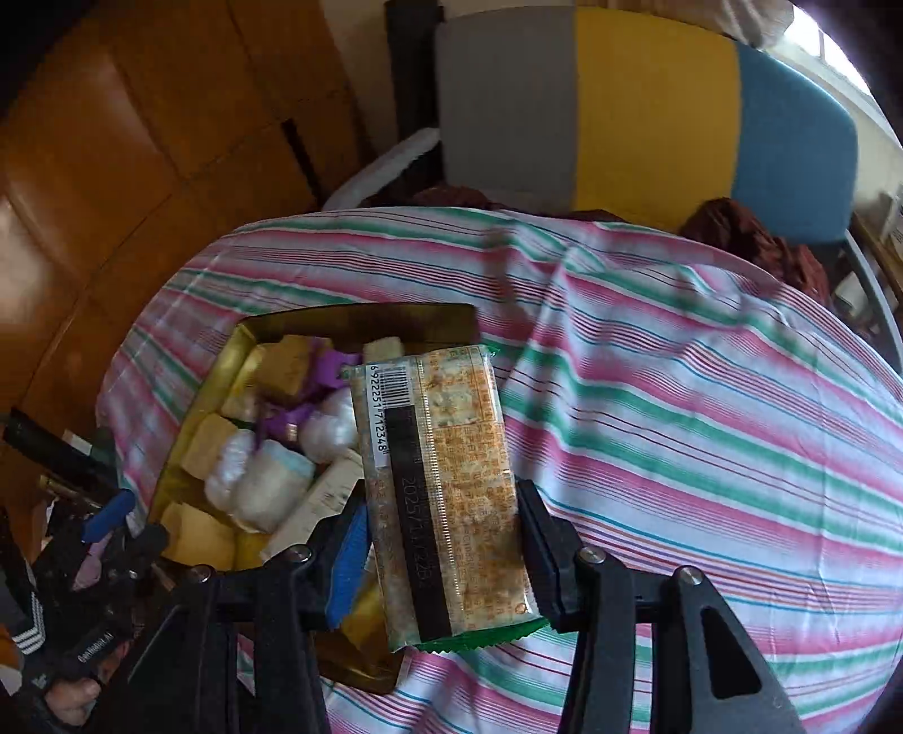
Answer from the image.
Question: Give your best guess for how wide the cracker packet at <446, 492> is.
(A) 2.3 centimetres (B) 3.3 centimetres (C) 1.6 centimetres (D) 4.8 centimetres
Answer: D

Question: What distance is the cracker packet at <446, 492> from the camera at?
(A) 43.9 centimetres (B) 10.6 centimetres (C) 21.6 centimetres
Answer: B

